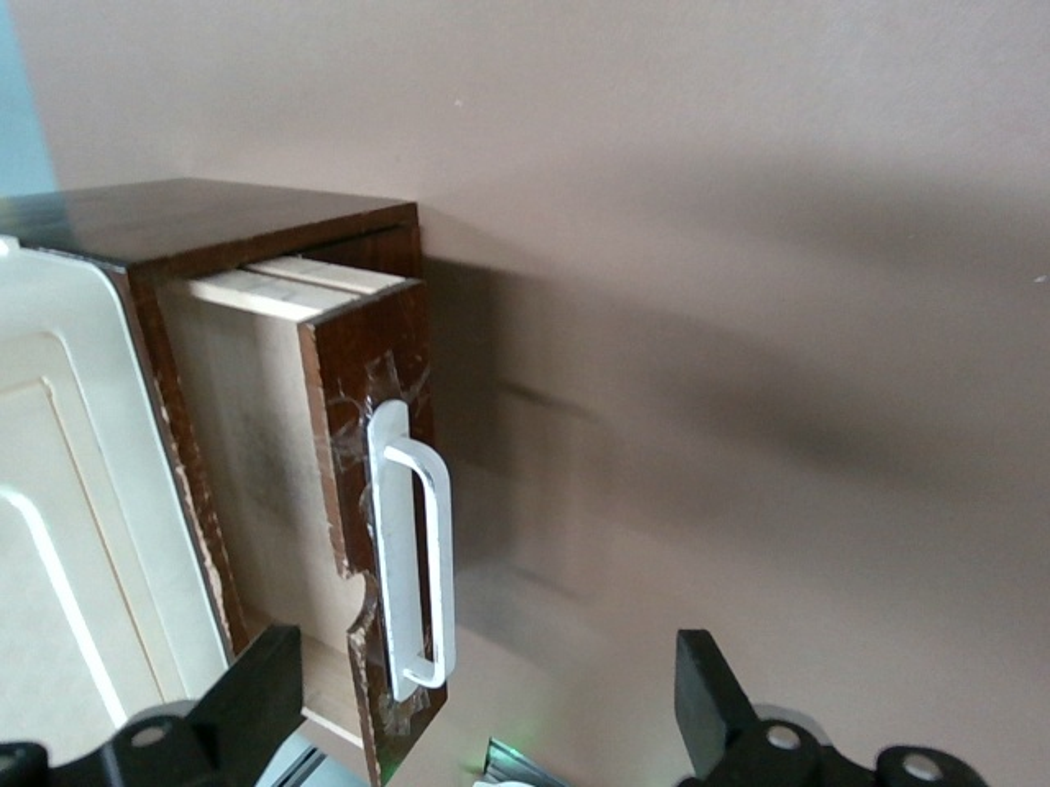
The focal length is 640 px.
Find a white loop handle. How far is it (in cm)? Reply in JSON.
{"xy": [410, 566], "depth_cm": 36.2}
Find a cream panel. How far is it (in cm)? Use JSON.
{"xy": [66, 492], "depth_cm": 29.9}
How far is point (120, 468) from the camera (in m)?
0.318
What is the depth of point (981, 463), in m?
0.337
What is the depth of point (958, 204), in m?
0.297
